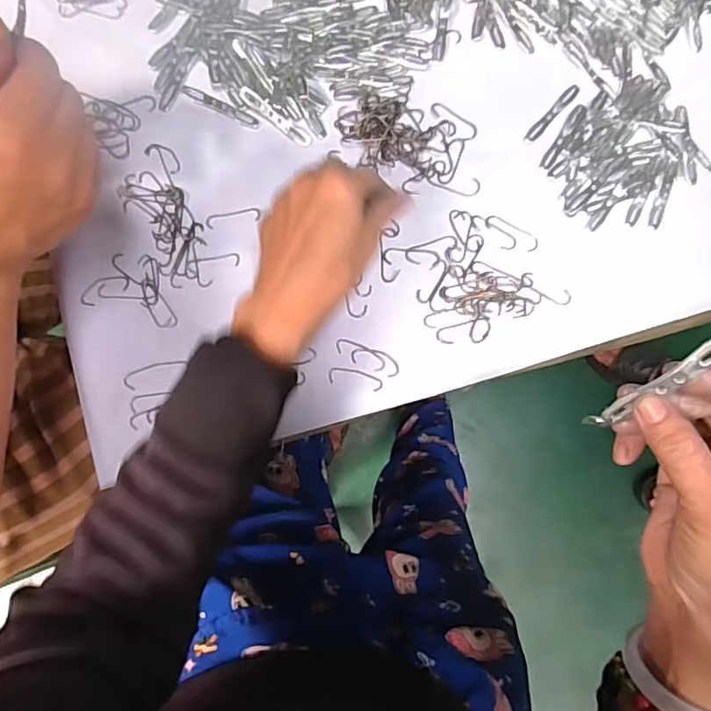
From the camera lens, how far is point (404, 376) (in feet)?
1.37

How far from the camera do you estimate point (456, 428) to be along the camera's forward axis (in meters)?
1.22

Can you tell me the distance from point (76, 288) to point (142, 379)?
8.8 centimetres

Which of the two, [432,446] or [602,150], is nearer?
[602,150]

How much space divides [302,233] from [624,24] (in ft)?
1.27

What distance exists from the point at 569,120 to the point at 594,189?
6.5 centimetres

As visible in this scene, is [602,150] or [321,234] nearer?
[321,234]

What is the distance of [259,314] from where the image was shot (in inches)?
11.95

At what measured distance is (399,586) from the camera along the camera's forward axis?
1.812ft

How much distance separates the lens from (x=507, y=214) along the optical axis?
0.45 meters

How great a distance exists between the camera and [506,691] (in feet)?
1.48

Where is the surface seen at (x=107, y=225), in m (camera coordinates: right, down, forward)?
(-0.196, -0.103, 0.426)

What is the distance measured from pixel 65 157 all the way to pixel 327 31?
29.6cm

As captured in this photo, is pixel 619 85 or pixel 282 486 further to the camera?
pixel 282 486

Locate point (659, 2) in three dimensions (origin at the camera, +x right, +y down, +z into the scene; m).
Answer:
(0.270, -0.314, 0.475)

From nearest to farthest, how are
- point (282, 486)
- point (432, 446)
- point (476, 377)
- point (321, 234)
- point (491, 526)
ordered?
1. point (321, 234)
2. point (476, 377)
3. point (282, 486)
4. point (432, 446)
5. point (491, 526)

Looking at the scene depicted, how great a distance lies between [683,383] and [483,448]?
0.97m

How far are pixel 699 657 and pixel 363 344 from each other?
27.4cm

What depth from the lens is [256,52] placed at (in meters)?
0.45

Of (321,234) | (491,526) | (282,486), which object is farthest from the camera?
(491,526)

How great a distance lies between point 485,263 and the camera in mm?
436

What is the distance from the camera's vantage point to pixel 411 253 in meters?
0.44

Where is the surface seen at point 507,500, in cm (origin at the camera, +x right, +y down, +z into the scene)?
(32.1, 30.8, 114.0)
